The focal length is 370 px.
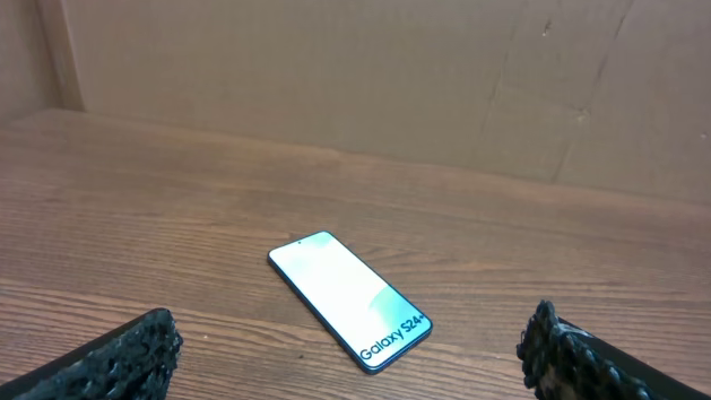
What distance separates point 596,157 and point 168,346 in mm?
688

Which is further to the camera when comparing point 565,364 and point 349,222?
point 349,222

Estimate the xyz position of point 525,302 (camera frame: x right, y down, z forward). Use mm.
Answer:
(166, 100, 358)

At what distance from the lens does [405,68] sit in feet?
1.837

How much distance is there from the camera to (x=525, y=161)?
2.021ft

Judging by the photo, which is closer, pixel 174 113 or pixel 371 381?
pixel 371 381

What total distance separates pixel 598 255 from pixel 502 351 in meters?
0.232

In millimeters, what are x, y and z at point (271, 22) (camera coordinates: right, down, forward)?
(-124, -264, 542)

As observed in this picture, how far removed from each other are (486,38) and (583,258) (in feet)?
1.082

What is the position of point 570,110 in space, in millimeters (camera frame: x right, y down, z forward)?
(338, -141, 571)

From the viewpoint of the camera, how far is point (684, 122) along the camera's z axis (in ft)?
1.856

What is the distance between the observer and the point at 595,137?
588 millimetres

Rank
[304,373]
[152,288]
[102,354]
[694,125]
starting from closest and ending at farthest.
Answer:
[102,354]
[304,373]
[152,288]
[694,125]

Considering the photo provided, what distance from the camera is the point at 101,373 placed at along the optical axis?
69mm

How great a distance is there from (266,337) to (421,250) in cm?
19.5

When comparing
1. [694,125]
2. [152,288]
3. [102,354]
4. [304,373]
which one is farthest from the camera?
[694,125]

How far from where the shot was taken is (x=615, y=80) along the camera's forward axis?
54.5 centimetres

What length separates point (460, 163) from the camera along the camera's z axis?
0.627m

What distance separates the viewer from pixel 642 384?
2.36 inches

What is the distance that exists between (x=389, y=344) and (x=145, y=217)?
29.5cm

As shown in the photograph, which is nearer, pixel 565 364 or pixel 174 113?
pixel 565 364

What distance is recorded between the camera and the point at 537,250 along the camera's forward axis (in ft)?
1.439

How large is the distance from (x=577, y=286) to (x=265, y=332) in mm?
324
